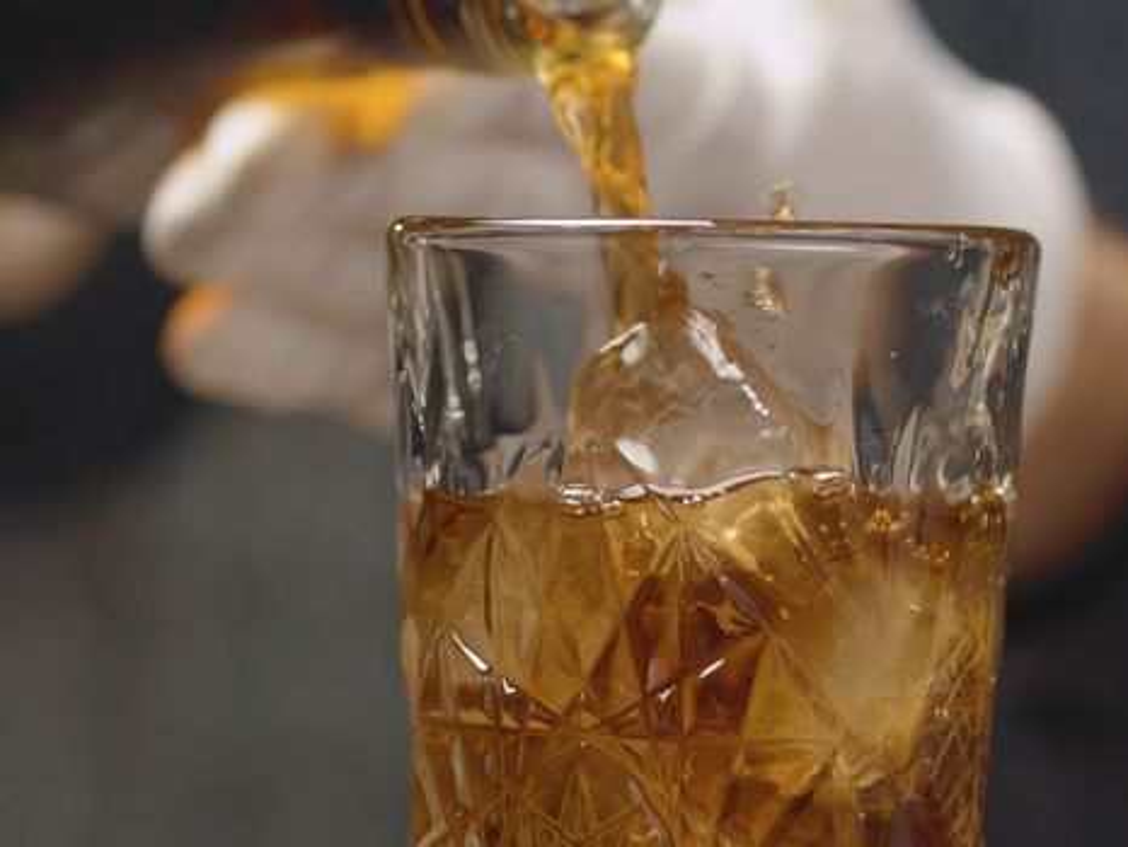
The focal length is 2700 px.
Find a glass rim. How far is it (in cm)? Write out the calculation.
Position in the image: (710, 226)
Edges: (390, 226), (1039, 245)
Size in pixels = √((1039 - 390)² + (245 - 226)²) = 649 px
Actual size ≈ 8.0 cm
Depth = focal length · actual size / size in pixels = 2700 · 8.0 / 649 = 33.3 cm
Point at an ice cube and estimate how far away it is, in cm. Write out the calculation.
Position in the image: (688, 410)
Edges: (572, 398), (838, 431)
Size in pixels = √((838 - 572)² + (431 - 398)²) = 268 px
Actual size ≈ 3.4 cm
Depth = focal length · actual size / size in pixels = 2700 · 3.4 / 268 = 34.3 cm
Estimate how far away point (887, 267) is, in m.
0.330
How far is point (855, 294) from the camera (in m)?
0.330
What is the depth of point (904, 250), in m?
0.331
